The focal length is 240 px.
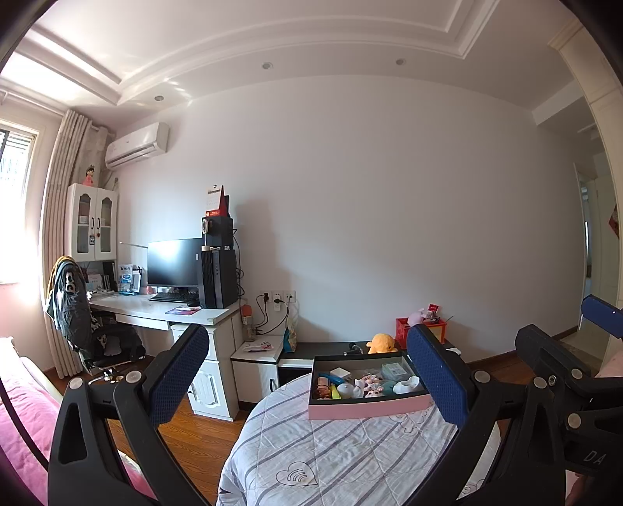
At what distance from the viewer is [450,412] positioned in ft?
0.220

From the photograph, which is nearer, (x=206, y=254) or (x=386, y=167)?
(x=206, y=254)

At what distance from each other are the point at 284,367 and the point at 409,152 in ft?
5.807

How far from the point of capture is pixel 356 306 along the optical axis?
1661mm

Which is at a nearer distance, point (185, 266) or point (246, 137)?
point (185, 266)

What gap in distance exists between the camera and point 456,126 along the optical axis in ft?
5.129

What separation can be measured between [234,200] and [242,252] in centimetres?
40.5

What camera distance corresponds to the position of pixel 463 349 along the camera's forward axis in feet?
5.176

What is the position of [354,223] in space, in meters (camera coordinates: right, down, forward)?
(0.343, -0.229, 1.663)

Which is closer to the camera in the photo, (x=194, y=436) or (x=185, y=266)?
(x=194, y=436)

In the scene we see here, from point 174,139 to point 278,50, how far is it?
1.235 meters

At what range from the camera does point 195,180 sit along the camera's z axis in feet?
5.842

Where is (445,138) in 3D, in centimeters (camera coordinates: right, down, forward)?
(116.8, -98.1, 158.1)

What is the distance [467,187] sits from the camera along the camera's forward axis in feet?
5.161

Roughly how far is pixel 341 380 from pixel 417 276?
1293 mm

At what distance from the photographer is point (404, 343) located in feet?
4.654

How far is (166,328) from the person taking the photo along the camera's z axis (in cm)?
121.4

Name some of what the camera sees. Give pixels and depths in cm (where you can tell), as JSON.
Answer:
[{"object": "stepped white ceiling", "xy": [272, 35]}, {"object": "black monitor", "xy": [173, 262], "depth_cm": 162.5}]
